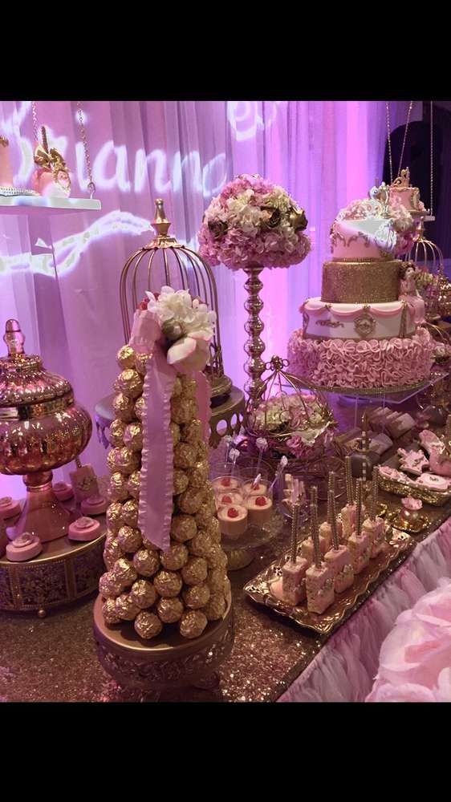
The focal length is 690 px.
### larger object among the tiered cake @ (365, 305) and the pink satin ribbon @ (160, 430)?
tiered cake

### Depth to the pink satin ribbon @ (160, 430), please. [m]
0.729

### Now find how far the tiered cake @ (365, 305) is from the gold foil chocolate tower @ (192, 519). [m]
0.769

